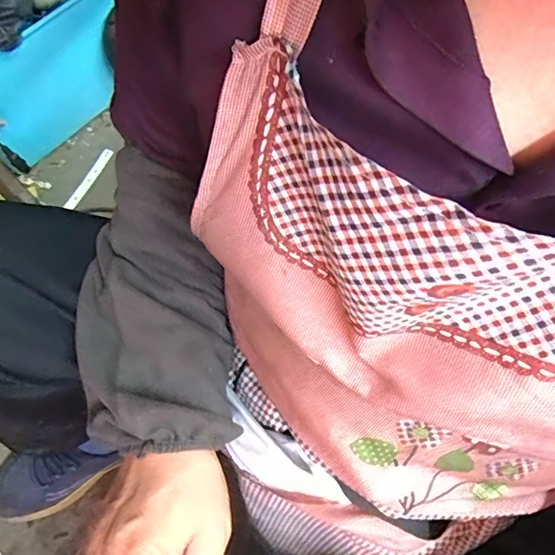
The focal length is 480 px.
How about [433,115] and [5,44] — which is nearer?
[433,115]

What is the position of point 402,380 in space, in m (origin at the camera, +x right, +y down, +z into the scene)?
(0.062, 0.052, 0.241)

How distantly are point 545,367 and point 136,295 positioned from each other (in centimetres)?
25.3

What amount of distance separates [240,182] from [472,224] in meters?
0.116

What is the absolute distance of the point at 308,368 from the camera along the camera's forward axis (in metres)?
0.296

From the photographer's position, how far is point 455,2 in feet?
0.527

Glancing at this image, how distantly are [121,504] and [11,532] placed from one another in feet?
1.751

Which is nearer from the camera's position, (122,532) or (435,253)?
(435,253)

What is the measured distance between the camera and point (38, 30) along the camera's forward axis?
812mm

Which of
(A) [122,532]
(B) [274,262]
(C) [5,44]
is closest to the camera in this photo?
(B) [274,262]

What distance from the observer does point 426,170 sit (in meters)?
0.198

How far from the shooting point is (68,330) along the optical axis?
1.195 ft

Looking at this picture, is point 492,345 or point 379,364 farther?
point 379,364

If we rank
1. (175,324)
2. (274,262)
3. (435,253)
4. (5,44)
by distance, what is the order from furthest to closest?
(5,44)
(175,324)
(274,262)
(435,253)

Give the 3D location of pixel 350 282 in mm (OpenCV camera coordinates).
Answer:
(30, 2, 198)

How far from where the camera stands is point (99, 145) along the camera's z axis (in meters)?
1.062

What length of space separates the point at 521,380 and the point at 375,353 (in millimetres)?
67

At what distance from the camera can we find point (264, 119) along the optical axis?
20.2cm

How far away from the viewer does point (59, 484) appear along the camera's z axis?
2.144ft

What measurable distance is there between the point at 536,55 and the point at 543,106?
0.72 inches

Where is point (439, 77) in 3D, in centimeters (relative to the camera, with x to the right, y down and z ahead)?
(5.7, -7.0, 17.1)

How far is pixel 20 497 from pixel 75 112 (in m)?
0.721

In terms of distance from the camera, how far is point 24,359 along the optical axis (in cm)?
35.6
